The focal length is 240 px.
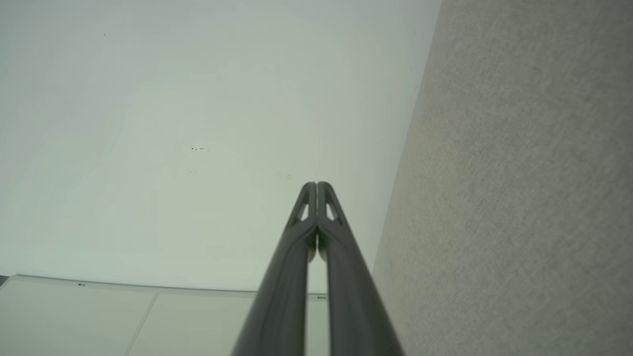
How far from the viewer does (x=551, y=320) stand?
5.24 inches

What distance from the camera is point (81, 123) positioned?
0.594 metres

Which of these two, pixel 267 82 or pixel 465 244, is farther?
pixel 267 82

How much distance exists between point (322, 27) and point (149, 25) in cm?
35.2

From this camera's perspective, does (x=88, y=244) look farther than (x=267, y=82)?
Yes

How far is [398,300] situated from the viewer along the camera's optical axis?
38.3 centimetres

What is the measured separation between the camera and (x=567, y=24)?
121 mm

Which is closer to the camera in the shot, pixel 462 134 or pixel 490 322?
pixel 490 322

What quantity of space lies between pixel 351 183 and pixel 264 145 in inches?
10.45

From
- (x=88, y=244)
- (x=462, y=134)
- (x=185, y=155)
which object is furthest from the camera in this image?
(x=88, y=244)

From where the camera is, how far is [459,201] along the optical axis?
21.7cm

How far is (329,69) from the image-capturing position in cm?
52.5

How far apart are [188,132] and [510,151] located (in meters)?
0.649

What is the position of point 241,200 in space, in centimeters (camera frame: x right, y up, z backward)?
(-21.5, -7.4, -70.3)

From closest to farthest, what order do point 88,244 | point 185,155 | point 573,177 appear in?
point 573,177 → point 185,155 → point 88,244

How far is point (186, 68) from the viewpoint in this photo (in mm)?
526

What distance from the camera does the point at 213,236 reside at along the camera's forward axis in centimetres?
75.6

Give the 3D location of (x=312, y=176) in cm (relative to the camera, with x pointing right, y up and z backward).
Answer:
(-0.7, -0.5, -67.4)

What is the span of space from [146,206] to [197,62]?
1.510 feet

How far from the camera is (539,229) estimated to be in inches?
5.55

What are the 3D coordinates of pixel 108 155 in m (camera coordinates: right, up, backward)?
(-0.566, 0.052, -0.643)

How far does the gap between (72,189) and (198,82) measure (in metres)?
0.540

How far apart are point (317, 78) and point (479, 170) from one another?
42.4cm
